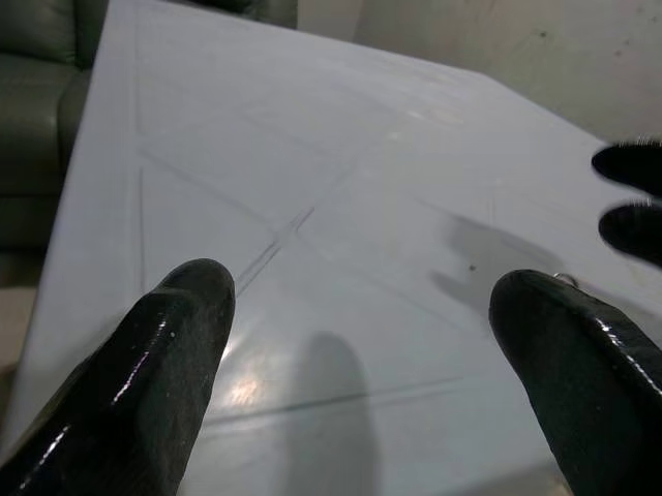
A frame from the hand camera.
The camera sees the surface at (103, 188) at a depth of 0.20 meters.
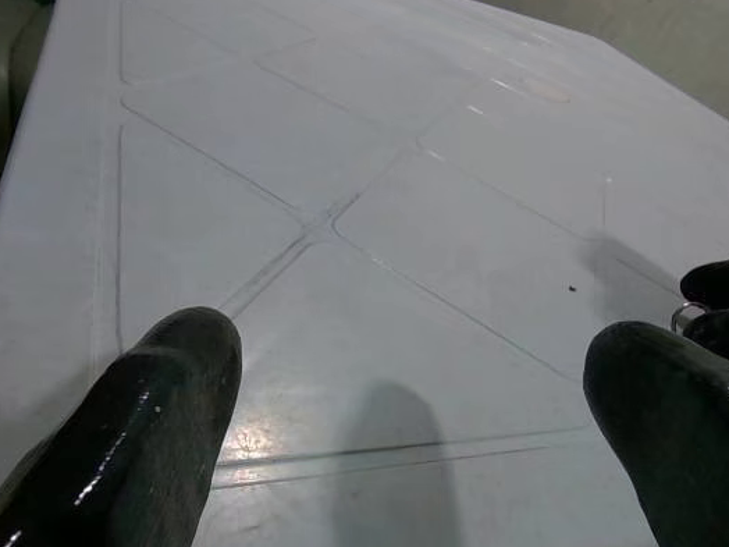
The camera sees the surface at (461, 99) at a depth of 0.40 meters.
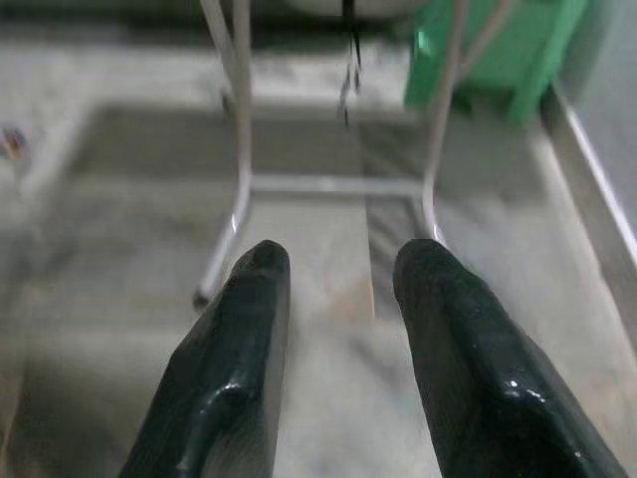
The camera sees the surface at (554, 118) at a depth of 1.01 meters.
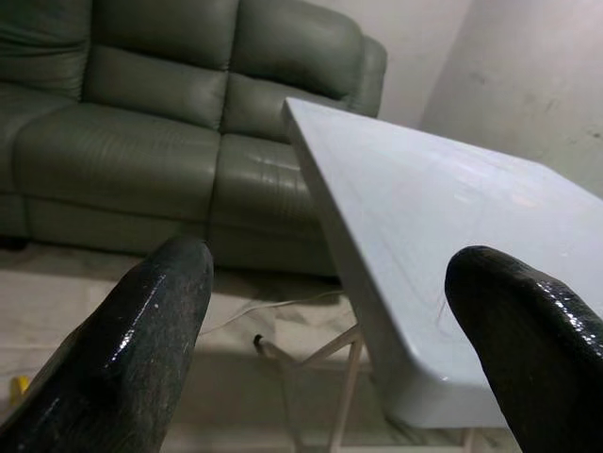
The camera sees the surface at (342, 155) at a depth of 0.58 meters.
